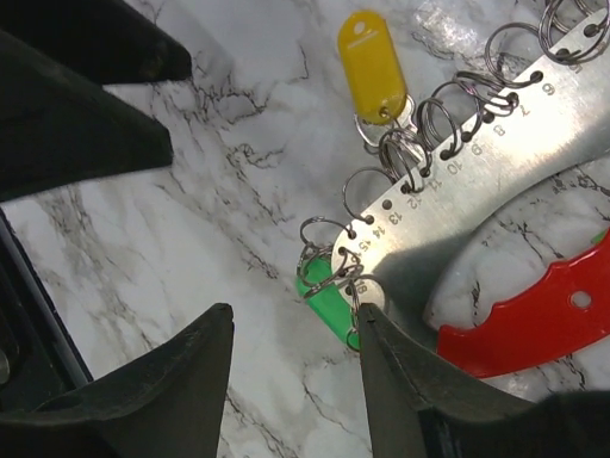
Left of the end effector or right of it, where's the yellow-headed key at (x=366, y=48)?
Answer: right
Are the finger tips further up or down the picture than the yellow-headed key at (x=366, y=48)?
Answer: down
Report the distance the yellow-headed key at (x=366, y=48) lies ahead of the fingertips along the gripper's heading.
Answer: 109 mm
